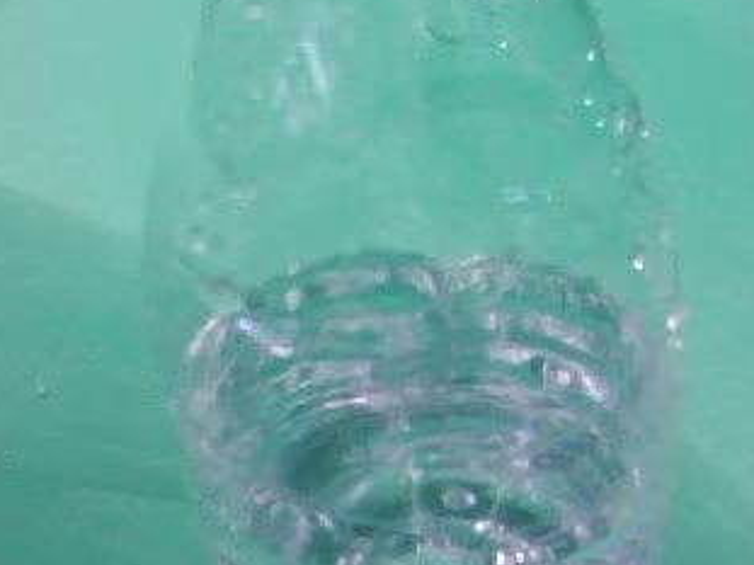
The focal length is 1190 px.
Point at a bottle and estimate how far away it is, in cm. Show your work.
Pixel: (408, 241)
Edges: (151, 254), (672, 254)
Size in the image = 672 − 151 = 521 px
Actual size ≈ 13.0 cm
Distance from the camera = focal length × actual size ÷ size in the image = 1190 × 13.0 ÷ 521 = 29.7 cm
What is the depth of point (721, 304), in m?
0.272
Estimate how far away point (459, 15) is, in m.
0.371
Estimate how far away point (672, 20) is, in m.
0.357
